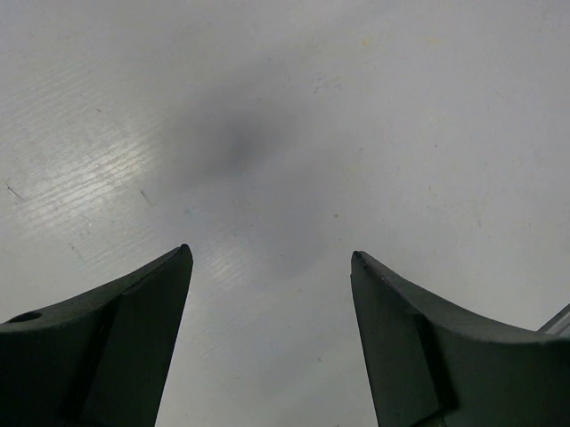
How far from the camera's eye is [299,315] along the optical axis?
32.3 centimetres

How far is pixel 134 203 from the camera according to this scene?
0.861 ft

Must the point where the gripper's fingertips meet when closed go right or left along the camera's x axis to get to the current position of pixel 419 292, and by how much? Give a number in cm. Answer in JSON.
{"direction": "right", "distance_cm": 4.4}

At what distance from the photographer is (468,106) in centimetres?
33.9

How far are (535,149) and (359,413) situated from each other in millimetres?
342

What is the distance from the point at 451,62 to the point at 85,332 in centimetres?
36.4

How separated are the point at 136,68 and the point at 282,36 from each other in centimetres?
11.4

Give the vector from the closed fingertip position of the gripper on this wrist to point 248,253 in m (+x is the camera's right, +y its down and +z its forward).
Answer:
(-0.024, 0.014, 0.148)

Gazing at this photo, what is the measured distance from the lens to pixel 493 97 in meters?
0.347

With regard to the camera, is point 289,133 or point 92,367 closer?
point 92,367

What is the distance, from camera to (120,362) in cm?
8.8

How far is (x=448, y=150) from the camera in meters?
0.341

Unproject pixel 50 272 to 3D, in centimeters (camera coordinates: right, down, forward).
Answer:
(-17.1, 4.2, 25.3)

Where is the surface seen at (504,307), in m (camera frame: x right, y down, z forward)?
(0.259, 0.108, 0.405)

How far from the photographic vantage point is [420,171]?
13.22 inches

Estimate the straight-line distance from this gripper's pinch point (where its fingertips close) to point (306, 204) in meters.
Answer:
0.161

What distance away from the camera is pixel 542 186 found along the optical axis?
15.33 inches

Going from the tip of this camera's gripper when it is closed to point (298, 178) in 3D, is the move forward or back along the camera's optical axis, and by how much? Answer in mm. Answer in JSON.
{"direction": "forward", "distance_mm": 150}

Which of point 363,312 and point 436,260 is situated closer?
point 363,312

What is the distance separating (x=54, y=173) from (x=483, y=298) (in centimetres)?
43.3

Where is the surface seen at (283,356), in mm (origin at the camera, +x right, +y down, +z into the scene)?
(0, 132, 325)

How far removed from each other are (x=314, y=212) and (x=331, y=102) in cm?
9.5

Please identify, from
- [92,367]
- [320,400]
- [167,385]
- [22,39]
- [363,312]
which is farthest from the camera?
[320,400]

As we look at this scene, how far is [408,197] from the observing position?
33.6 centimetres

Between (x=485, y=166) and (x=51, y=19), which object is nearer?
(x=51, y=19)

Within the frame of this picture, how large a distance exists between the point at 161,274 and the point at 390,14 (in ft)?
0.977

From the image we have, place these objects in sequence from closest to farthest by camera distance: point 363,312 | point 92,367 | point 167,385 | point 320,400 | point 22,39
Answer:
point 92,367 < point 363,312 < point 22,39 < point 167,385 < point 320,400
